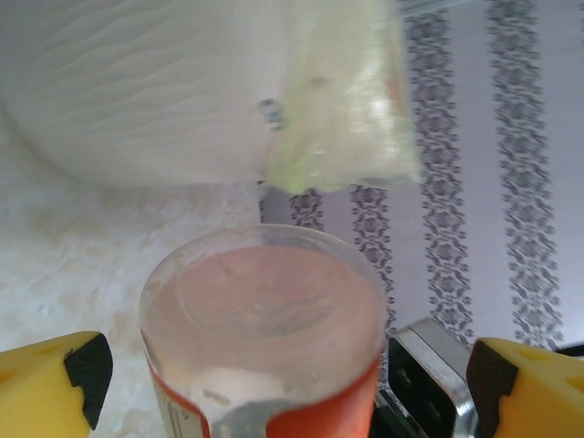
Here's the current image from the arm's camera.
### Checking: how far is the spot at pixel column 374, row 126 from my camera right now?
It's about 19.9 cm away.

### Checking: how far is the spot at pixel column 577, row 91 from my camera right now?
It's about 58.3 cm away.

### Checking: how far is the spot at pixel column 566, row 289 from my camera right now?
It's about 59.0 cm away.

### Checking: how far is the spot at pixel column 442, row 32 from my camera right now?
It's about 66.3 cm away.

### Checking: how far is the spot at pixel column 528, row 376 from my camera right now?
It's about 7.3 cm away.

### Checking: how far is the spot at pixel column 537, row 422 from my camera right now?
It's about 7.1 cm away.

